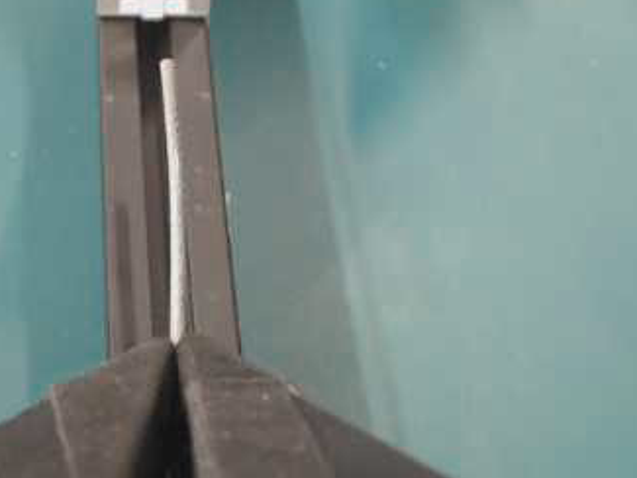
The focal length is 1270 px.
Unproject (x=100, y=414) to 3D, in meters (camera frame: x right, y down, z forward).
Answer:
(-0.020, 0.016, 0.114)

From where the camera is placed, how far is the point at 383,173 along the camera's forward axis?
261 millimetres

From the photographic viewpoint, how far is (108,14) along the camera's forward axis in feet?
0.74

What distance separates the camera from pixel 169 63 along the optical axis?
0.22 m

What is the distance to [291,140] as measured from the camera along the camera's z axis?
263 mm

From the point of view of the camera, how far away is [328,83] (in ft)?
0.90

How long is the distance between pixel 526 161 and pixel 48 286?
103 millimetres

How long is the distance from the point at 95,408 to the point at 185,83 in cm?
11.2

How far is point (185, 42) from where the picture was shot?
226 millimetres

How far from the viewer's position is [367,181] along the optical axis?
0.26m

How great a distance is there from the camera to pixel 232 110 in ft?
0.87

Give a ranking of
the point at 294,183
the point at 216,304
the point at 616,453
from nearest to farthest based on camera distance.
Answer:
the point at 216,304
the point at 616,453
the point at 294,183

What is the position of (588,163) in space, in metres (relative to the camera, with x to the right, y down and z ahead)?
(0.056, -0.015, 0.272)

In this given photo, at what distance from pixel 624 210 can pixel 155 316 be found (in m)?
0.11

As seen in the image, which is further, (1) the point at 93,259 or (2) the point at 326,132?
(2) the point at 326,132

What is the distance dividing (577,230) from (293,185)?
2.24 inches

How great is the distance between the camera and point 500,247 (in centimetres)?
25.4

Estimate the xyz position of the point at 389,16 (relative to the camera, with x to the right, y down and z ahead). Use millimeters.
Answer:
(15, -49, 291)

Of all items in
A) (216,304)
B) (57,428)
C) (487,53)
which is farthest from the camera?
(487,53)

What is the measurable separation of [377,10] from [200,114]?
88 mm

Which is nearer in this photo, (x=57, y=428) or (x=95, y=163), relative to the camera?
(x=57, y=428)

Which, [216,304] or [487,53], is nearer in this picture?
[216,304]

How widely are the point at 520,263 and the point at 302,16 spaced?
77 millimetres
